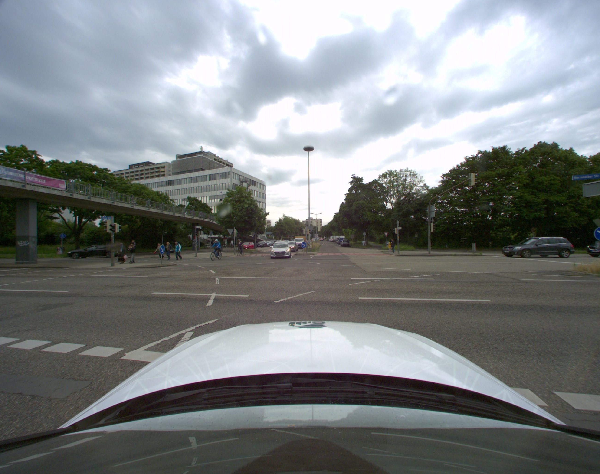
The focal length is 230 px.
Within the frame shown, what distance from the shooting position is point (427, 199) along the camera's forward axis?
3844 centimetres

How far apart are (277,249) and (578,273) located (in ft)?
55.1

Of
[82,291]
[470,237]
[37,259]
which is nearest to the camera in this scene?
[82,291]

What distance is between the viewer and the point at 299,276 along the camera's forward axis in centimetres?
889

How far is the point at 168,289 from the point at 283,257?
13.4m

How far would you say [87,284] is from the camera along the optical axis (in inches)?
314

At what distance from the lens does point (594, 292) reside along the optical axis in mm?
5522

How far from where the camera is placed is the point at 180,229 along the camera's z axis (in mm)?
44682

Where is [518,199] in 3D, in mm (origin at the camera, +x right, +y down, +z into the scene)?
(25867, -4382, 26218)

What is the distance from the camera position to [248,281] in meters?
7.92

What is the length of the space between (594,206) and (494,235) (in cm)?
997

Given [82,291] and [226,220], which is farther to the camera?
[226,220]

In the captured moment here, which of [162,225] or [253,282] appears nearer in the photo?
[253,282]

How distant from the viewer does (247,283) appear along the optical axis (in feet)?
24.9

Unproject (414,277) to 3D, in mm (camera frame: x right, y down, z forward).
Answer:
(4209, 1453, 8195)

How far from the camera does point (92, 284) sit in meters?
7.89

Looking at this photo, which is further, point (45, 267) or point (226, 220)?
point (226, 220)

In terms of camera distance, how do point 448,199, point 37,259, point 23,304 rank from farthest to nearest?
point 448,199
point 37,259
point 23,304

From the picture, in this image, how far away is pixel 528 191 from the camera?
89.7ft

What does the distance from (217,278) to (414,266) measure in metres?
9.62

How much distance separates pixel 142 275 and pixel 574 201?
4295 centimetres

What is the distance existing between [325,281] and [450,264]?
897 cm

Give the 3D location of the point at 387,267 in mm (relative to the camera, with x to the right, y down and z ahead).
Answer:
(4358, 1521, 11190)
